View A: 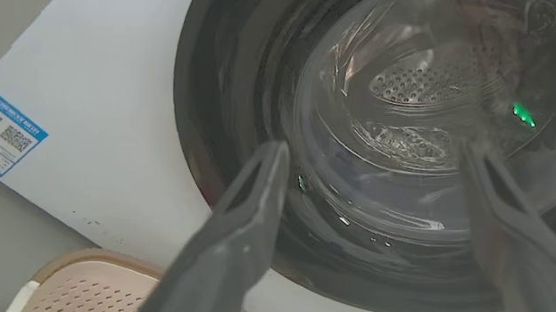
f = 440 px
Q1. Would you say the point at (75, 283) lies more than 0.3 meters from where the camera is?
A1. Yes.

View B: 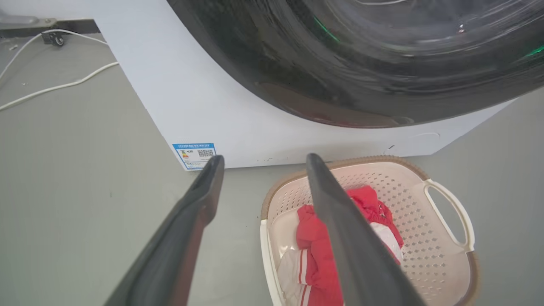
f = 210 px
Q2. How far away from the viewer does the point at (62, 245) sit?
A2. Roughly 0.402 meters.

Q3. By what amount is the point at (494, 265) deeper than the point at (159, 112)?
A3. Roughly 0.138 meters.

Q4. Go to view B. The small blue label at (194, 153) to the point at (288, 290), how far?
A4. Roughly 0.301 meters.

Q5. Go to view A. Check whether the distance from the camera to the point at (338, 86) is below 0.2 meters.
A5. No.

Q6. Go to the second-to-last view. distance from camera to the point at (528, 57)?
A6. Roughly 0.370 meters.

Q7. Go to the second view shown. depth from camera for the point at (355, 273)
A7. Roughly 0.053 meters.

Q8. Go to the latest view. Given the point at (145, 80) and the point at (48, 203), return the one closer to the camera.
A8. The point at (145, 80).

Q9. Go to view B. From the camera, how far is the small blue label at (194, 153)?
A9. Roughly 0.401 meters.

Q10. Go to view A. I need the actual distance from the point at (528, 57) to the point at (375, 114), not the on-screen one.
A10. Roughly 0.168 meters.

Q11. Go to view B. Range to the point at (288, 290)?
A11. Roughly 0.359 meters.

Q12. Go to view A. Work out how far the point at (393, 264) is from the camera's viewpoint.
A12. Roughly 0.500 meters.

